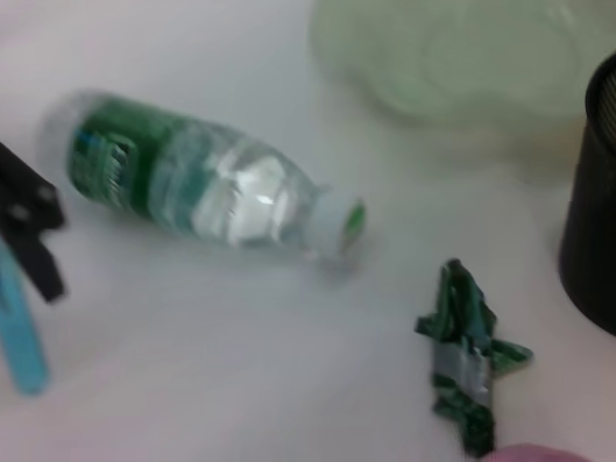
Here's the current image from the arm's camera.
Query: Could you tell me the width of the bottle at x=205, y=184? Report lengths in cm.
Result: About 5.7 centimetres.
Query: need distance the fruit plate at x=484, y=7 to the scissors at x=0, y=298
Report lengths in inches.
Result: approx 13.2 inches
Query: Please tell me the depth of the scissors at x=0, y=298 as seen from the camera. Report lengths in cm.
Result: The scissors at x=0, y=298 sits about 36.0 centimetres away.
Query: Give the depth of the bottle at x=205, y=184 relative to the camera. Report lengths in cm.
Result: I'd say 33.1 centimetres.
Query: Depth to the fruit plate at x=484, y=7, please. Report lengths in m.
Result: 0.459 metres.
